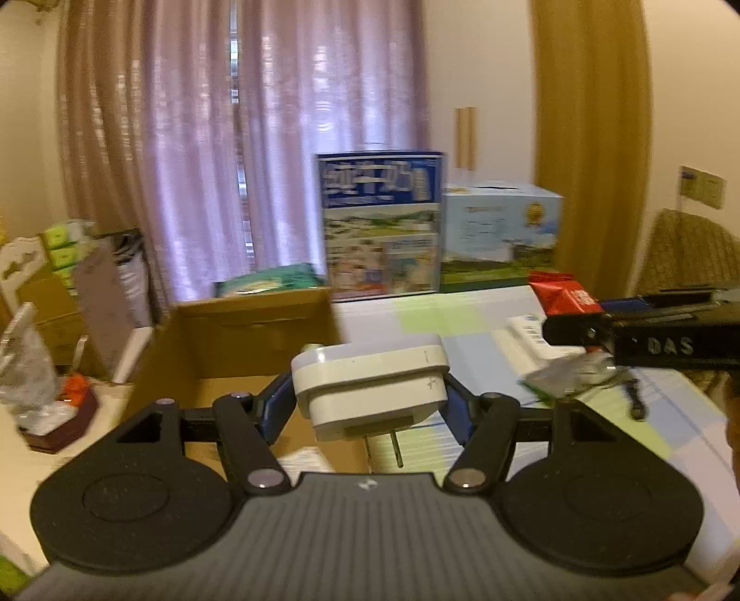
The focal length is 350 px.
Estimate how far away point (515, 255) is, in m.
0.677
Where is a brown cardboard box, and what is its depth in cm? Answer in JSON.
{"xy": [217, 347], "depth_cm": 44.3}
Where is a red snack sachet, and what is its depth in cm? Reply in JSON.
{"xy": [561, 295], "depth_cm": 20.2}
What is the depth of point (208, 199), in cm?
143.3
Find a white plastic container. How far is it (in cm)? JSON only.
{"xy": [355, 389], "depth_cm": 12.1}
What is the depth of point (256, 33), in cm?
112.3
